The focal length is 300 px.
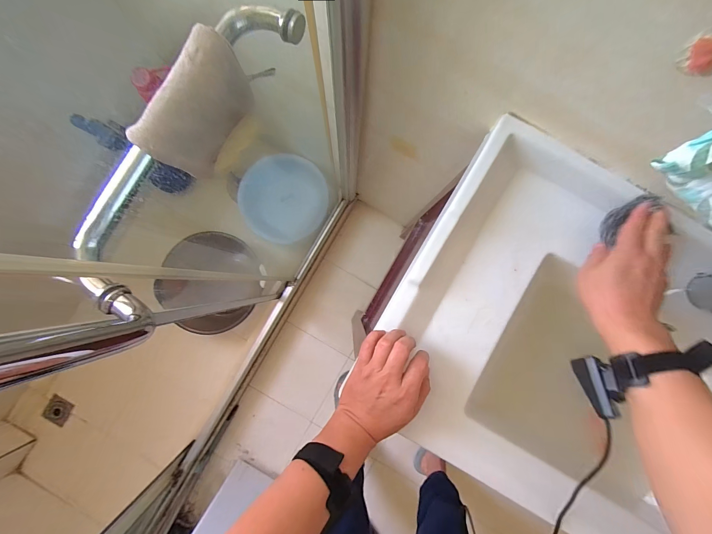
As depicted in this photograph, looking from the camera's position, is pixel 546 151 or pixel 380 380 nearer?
pixel 380 380

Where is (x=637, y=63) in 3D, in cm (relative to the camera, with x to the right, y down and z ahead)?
(27.6, -20.0, 29.8)

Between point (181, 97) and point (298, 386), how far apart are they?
4.310ft

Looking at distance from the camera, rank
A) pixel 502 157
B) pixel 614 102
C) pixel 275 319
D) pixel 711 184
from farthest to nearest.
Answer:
pixel 275 319 > pixel 502 157 > pixel 614 102 > pixel 711 184

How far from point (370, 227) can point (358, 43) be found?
900 millimetres

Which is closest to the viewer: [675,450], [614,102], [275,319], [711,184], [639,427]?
[711,184]

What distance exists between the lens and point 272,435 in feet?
4.482

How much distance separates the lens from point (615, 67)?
0.314 meters

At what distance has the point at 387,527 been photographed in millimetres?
1235

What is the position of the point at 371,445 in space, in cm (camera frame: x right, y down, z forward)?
(1.9, 21.8, 37.0)

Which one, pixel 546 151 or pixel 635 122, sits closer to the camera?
pixel 635 122

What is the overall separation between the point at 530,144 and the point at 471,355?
0.317 metres

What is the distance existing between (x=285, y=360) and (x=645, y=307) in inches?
49.11

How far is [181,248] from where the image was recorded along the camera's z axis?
1.016 m

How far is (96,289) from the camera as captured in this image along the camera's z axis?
1.005ft

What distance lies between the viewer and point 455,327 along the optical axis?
0.456m

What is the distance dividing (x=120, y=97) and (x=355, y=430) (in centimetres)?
91.2

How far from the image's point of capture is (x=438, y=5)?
1.153 feet

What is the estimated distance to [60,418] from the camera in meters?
1.305

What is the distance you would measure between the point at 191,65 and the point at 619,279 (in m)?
0.539

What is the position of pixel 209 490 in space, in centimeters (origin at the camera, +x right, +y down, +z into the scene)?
(-64.1, 97.8, 132.4)

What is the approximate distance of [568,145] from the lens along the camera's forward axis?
42.5 cm
